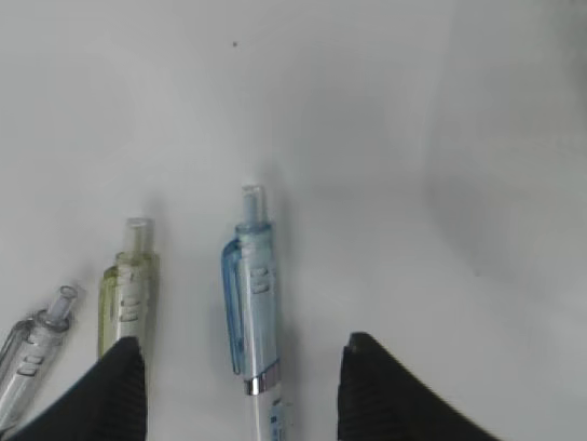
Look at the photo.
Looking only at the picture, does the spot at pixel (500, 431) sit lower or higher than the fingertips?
The spot at pixel (500, 431) is lower in the picture.
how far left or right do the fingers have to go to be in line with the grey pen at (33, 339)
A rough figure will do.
My estimate is 6 cm left.
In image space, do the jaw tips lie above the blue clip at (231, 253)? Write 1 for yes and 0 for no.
0.
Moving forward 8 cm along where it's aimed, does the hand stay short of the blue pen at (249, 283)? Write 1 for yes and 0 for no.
0
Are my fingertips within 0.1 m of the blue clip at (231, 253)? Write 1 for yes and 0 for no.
1
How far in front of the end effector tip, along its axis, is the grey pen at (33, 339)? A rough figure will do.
4 cm from the fingertips.
